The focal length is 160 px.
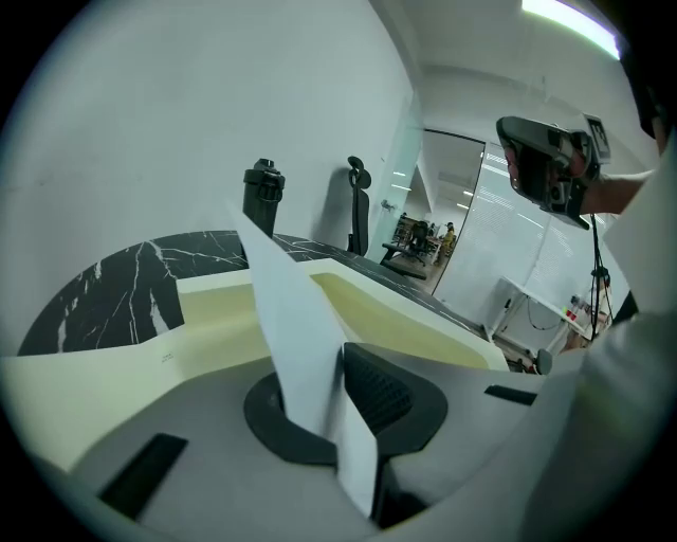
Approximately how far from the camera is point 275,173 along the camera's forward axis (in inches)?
11.48

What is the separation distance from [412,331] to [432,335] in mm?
25

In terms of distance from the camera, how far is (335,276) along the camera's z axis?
243 millimetres

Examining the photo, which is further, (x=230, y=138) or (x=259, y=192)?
(x=230, y=138)

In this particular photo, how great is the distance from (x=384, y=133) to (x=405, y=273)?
4.253ft

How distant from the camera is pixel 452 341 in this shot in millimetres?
159

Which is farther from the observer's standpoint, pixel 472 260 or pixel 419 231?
pixel 419 231

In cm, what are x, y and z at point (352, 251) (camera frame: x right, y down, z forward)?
(10.0, -11.6, 96.5)

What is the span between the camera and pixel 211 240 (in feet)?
1.272

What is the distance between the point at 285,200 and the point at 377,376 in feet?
2.807

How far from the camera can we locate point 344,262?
49.5 centimetres

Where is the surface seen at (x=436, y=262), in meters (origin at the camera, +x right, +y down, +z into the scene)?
(2.517, -0.211, 3.649)

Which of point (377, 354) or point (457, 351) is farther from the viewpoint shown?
point (457, 351)

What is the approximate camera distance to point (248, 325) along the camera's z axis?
0.173 metres

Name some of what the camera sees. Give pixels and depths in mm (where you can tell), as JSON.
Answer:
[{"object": "paper", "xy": [291, 318]}, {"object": "folder", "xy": [213, 318], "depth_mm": 149}]

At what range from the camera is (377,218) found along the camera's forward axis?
5.366 feet

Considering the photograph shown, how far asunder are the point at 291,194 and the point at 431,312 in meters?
0.817

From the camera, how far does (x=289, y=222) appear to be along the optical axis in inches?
33.25
